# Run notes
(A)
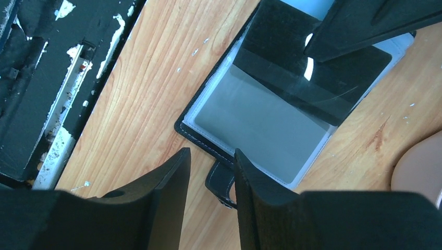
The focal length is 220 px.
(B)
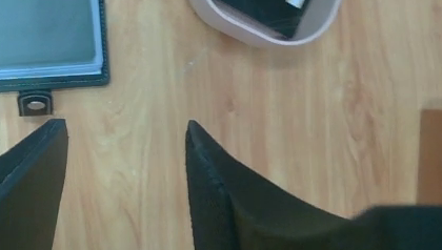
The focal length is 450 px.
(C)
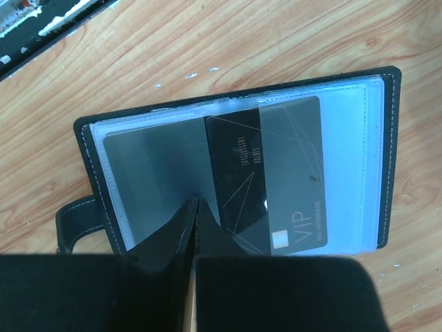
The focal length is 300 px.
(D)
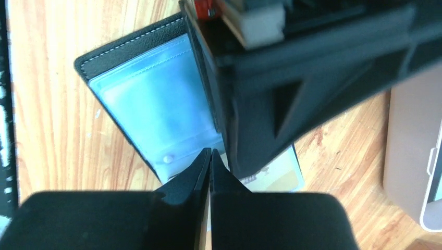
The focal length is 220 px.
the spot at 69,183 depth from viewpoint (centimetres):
15.6
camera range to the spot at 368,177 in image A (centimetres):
18.6
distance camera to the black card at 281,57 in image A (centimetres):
14.5
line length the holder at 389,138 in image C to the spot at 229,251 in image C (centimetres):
11.5
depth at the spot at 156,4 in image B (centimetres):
31.7
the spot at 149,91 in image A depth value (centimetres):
15.9
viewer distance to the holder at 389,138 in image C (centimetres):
15.2
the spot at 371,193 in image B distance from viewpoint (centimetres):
38.1
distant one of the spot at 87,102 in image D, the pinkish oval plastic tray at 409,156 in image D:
pinkish oval plastic tray at 409,156 in image D
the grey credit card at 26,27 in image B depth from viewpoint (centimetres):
27.7
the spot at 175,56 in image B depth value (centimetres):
32.4
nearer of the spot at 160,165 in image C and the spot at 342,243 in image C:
spot at 160,165 in image C
